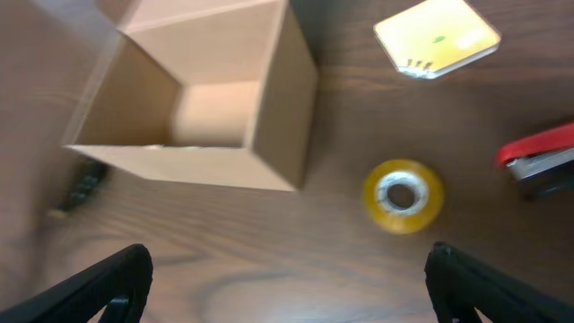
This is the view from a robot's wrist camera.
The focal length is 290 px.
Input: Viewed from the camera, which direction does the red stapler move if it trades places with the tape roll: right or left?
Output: left
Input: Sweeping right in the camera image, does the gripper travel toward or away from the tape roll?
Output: toward
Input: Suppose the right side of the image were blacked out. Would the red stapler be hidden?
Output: yes
